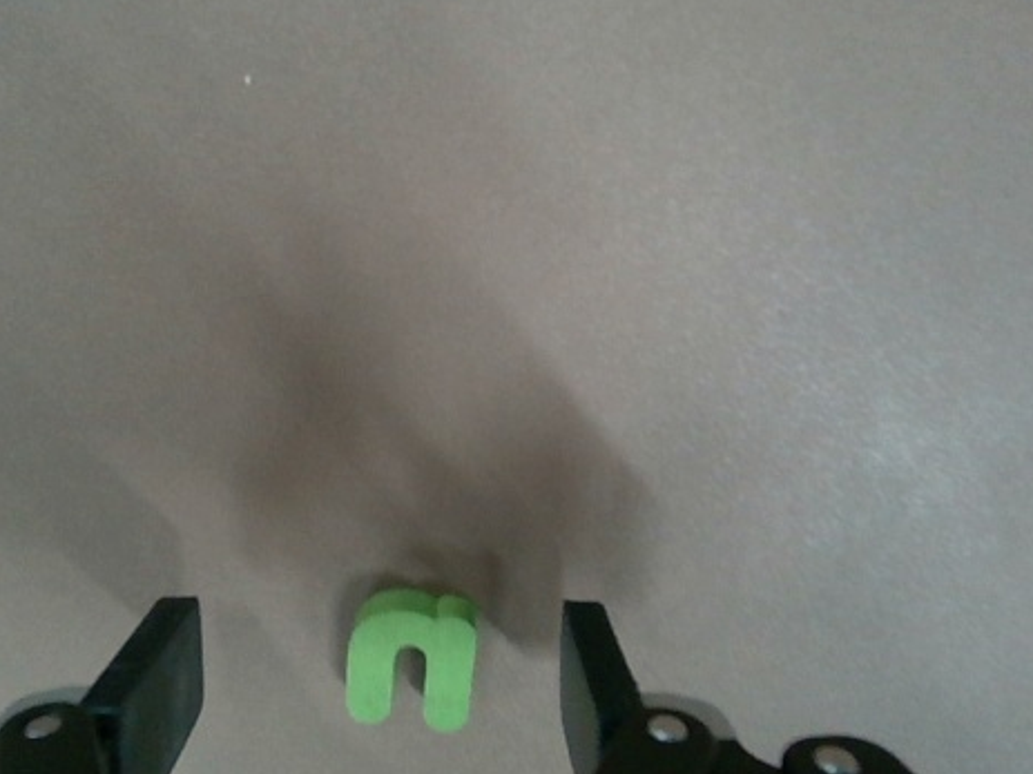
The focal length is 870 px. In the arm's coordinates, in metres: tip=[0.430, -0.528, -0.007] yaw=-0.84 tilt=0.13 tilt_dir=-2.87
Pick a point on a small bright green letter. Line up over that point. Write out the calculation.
Small bright green letter: at (398, 621)
Spot straight below the gripper: (378, 668)
Error right in the image ≈ 0.004 m
Error up in the image ≈ 0.015 m
Image right, in the arm's axes = (cos(yaw), sin(yaw)) = (cos(-0.84), sin(-0.84)) = (0.667, -0.745)
Image up, in the arm's axes = (-sin(yaw), cos(yaw)) = (0.745, 0.667)
Move = error right × image right + error up × image up = 0.004 × (0.667, -0.745) + 0.015 × (0.745, 0.667) = (0.014, 0.007) m
New position = tip + move = (0.430, -0.528) + (0.014, 0.007) = (0.444, -0.521) m
Distance to move = √(0.014² + 0.007²) = 0.016 m
Already lined up (within 0.02 m)? 0.016 < 0.02, so yes
